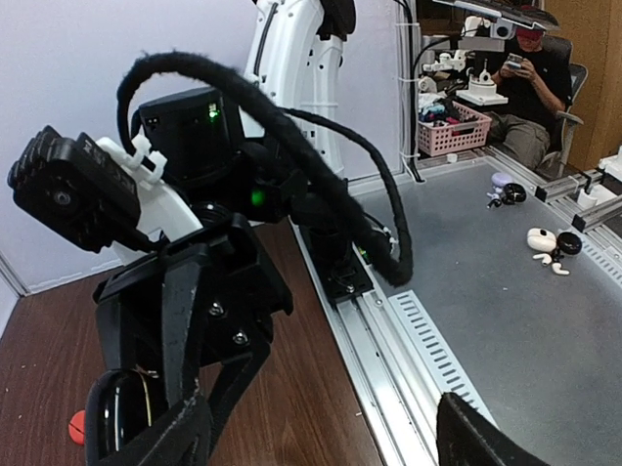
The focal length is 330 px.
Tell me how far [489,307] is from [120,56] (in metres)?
0.71

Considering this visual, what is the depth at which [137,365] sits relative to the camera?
128mm

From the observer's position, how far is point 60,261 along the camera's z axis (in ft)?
2.06

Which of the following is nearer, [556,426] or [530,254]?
[556,426]

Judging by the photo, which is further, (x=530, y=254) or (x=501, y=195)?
(x=501, y=195)

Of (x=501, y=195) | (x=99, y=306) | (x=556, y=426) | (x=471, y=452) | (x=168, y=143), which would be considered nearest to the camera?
(x=471, y=452)

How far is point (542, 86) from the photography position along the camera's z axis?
1.21 meters

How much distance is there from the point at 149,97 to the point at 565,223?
2.661ft

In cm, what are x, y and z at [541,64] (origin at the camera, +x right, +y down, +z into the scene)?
(117.5, -87.8, 125.8)

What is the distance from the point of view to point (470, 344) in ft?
1.20

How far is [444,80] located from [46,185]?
1.31 meters

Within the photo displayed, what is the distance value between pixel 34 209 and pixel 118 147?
43mm

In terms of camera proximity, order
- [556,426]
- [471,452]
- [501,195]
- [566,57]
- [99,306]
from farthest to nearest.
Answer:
[566,57] > [501,195] > [556,426] > [99,306] > [471,452]

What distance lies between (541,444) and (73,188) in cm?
43.6

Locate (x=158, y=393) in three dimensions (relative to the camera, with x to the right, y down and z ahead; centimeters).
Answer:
(-5.5, 5.7, 10.0)

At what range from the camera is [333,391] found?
1.161ft

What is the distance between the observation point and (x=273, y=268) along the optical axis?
0.16 m

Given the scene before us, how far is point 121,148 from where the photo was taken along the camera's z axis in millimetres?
121

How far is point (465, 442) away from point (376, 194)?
61.5 centimetres

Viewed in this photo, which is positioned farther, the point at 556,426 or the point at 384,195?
the point at 384,195

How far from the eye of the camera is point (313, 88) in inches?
14.54

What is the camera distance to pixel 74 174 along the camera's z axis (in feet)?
0.31

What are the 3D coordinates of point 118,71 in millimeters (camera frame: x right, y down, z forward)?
(-340, -286, 468)
